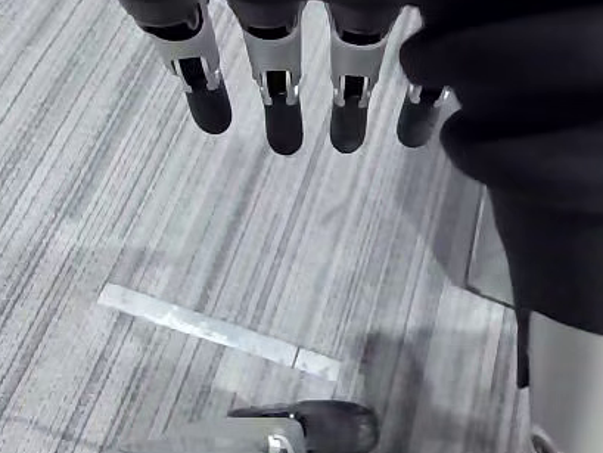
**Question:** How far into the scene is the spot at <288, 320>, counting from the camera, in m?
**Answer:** 0.587 metres.

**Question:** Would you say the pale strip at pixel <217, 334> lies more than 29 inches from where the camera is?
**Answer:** No.

